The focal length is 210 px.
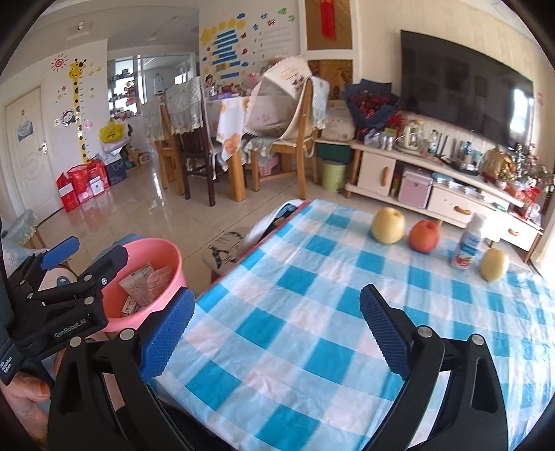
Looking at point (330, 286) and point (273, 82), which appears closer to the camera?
point (330, 286)

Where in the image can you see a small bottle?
[468,246]

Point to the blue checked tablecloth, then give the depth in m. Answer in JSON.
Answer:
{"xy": [312, 312], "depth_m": 0.313}

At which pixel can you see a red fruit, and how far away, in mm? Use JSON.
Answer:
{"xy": [424, 236], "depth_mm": 395}

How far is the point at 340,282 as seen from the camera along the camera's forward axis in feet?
1.20

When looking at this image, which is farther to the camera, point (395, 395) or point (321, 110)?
point (321, 110)

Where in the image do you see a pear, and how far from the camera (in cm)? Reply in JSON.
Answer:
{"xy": [389, 226], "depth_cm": 41.8}

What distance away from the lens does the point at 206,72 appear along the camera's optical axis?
2.07 metres

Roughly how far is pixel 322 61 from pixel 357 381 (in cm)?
202.8

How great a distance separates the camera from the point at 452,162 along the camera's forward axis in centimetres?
110.4

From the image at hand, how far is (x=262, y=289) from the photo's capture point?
0.35m

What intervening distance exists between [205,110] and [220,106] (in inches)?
4.43

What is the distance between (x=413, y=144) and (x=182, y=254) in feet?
5.50

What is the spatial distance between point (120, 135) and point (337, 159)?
291.1 centimetres

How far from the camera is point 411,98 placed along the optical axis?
1141 mm

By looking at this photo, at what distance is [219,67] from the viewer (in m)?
1.95

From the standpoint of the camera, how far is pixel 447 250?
0.42 metres

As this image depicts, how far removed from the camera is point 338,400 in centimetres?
19.4

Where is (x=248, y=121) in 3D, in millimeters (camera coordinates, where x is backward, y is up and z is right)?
(-1361, 761, -218)

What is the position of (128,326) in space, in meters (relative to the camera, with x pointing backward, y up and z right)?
(-0.229, -0.140, -0.218)

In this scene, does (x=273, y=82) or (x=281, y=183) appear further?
(x=281, y=183)
